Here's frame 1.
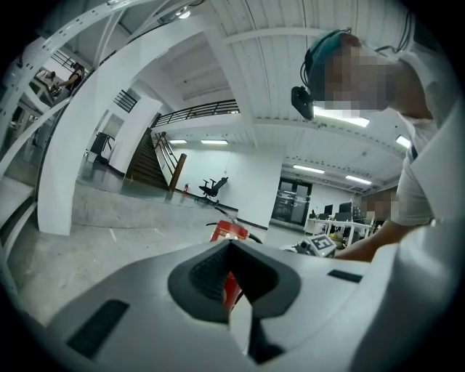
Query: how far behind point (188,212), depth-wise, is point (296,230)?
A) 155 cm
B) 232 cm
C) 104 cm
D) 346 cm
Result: D)
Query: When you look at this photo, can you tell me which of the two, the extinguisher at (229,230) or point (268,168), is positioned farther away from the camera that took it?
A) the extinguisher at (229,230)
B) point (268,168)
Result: B)
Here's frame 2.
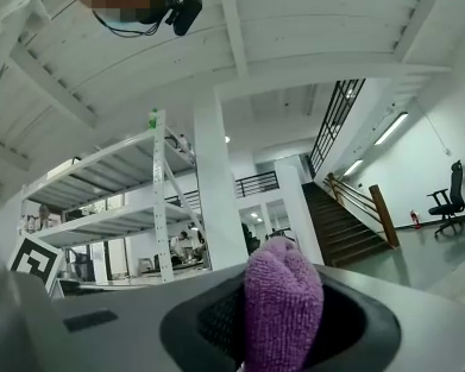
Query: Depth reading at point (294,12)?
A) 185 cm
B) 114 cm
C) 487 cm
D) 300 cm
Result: B)
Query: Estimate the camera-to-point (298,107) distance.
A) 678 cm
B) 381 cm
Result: A)
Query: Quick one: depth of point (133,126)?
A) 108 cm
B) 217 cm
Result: B)
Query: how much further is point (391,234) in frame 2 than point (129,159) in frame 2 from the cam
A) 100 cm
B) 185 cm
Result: A)
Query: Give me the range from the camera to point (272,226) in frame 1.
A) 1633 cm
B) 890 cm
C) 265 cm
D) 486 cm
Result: D)
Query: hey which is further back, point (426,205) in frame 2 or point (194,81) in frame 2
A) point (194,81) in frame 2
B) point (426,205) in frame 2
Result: B)
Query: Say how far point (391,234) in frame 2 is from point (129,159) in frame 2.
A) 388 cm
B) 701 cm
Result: A)
